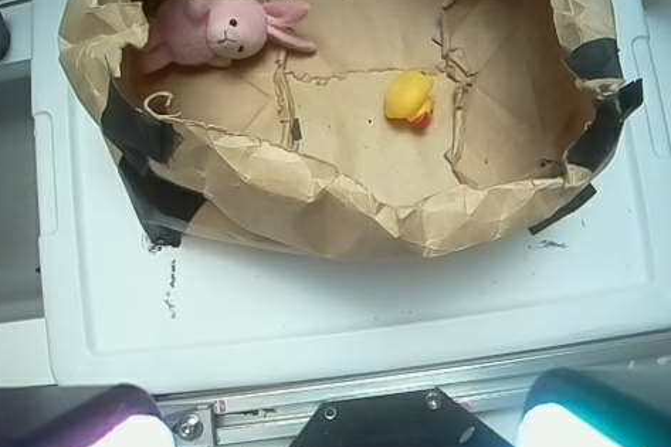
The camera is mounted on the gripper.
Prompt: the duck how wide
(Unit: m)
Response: 0.029 m

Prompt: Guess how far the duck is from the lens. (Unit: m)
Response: 0.278 m

